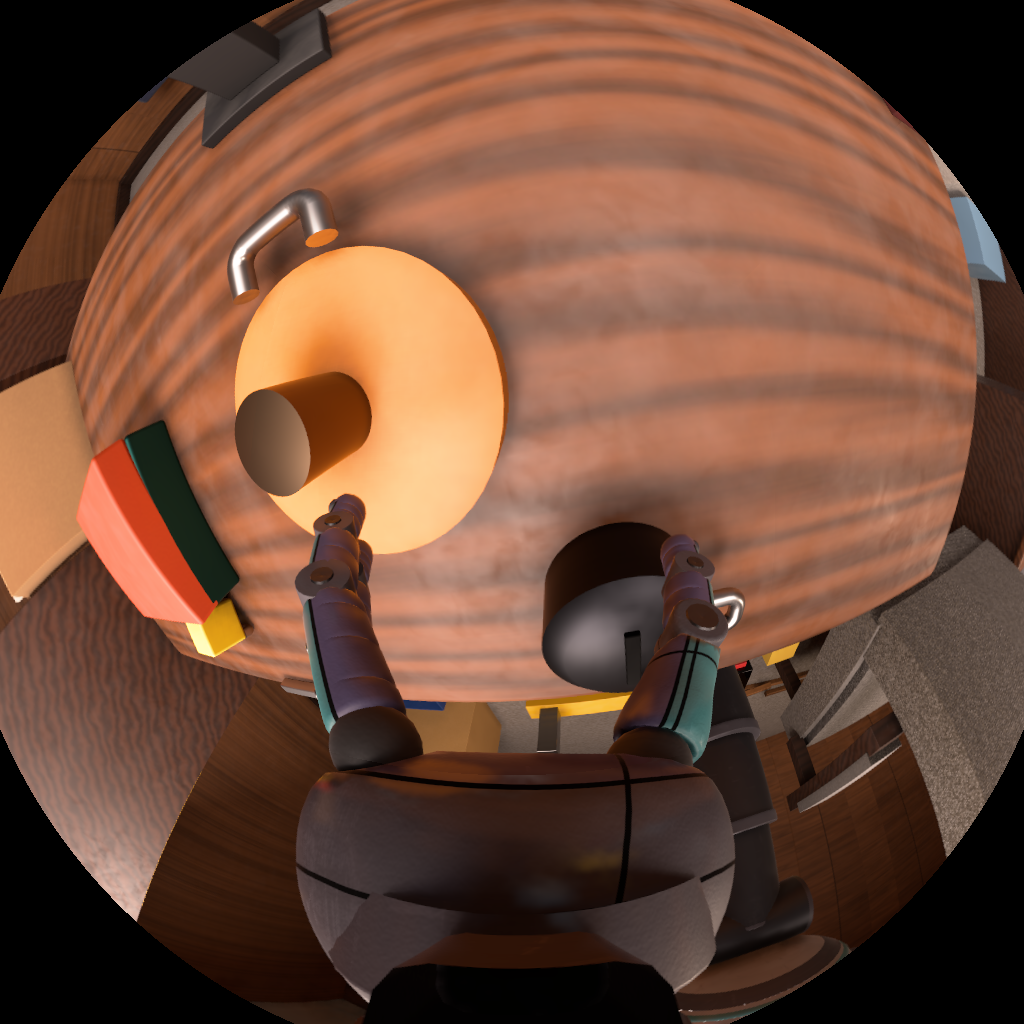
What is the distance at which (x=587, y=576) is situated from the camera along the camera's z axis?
0.156 m

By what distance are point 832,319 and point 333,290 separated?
0.270 m

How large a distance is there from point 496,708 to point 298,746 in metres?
1.453

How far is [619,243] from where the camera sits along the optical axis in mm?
116

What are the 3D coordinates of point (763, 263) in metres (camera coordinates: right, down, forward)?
(0.130, -0.129, 0.104)

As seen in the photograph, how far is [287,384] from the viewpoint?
103 millimetres

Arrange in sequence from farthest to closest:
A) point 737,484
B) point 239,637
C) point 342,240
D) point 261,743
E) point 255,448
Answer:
point 261,743
point 239,637
point 737,484
point 342,240
point 255,448

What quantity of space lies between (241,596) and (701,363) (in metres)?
0.441

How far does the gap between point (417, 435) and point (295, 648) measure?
1.017ft

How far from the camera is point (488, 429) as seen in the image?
0.145 metres

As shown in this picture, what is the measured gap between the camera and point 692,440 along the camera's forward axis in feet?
0.514

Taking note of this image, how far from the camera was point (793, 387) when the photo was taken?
0.132 meters

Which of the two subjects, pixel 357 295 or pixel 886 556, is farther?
pixel 886 556

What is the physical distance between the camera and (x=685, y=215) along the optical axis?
10.1 cm

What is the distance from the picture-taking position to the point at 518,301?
0.135 metres

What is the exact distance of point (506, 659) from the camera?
25.2 centimetres

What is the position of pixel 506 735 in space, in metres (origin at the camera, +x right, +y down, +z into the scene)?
(-0.034, 1.400, 1.780)

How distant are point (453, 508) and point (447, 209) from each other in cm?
15.4

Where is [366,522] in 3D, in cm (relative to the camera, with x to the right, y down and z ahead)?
(-8.1, 0.6, 17.5)

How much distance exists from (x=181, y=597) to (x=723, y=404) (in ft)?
1.377

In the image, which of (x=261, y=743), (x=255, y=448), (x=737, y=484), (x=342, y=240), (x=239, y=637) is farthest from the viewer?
(x=261, y=743)

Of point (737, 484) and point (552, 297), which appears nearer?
point (552, 297)

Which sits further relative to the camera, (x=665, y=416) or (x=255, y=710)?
(x=255, y=710)
